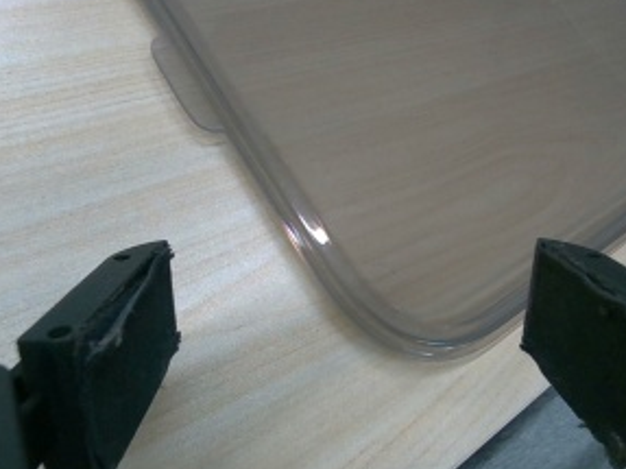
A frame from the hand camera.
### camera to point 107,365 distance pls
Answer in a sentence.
Looking through the camera, point 107,365 is about 2.7 inches away.

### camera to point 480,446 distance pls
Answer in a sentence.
Looking through the camera, point 480,446 is about 5.3 inches away.

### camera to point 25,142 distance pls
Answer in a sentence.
Looking through the camera, point 25,142 is about 5.2 inches away.

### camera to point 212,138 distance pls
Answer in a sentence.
Looking through the camera, point 212,138 is about 6.1 inches away.

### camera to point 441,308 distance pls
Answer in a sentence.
Looking through the camera, point 441,308 is about 5.9 inches away.

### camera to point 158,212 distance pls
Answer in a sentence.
Looking through the camera, point 158,212 is about 5.4 inches away.

